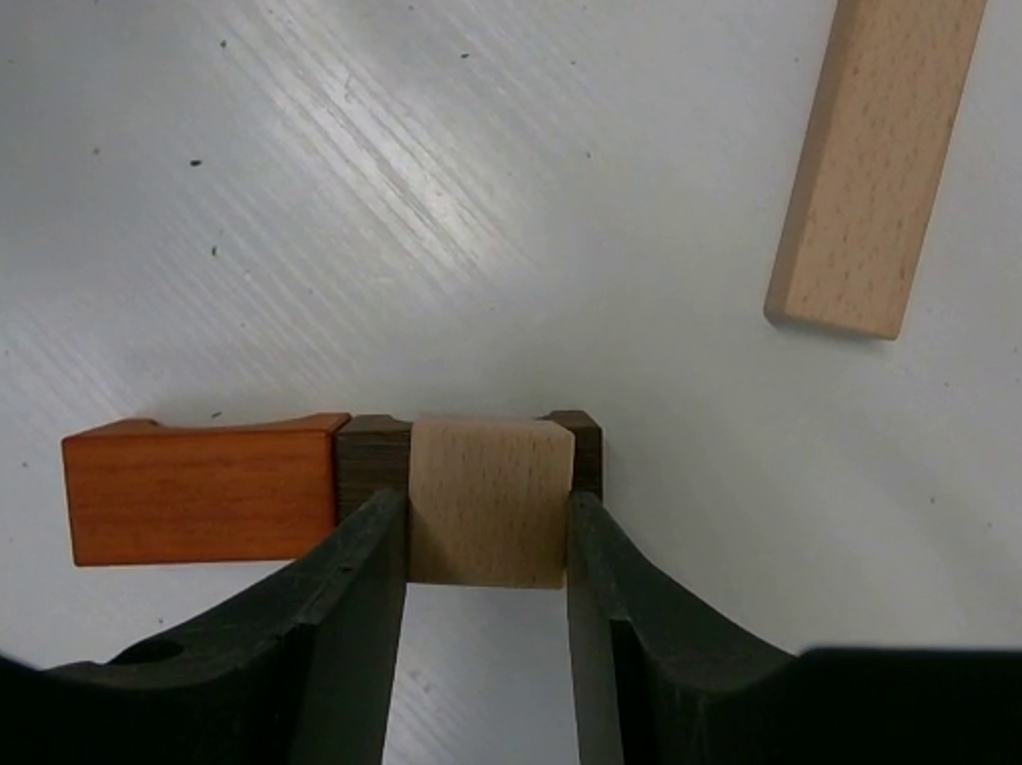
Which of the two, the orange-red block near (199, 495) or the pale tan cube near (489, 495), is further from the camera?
orange-red block
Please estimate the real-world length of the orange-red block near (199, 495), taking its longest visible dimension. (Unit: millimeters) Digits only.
59
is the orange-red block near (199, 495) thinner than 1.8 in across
Yes.
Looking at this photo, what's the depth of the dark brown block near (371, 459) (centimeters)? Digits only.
17
